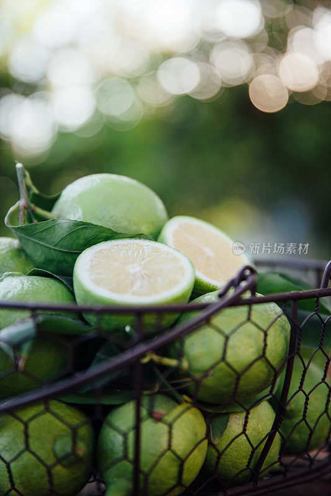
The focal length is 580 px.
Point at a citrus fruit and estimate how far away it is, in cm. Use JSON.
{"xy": [131, 279], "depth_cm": 26.6}
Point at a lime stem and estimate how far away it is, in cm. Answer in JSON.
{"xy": [22, 194], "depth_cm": 33.8}
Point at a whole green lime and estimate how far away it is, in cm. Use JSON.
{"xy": [233, 351], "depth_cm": 25.3}
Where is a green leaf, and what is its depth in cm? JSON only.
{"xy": [59, 240], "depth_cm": 30.0}
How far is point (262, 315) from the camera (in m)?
0.265
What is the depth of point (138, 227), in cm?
33.4
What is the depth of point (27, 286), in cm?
27.6
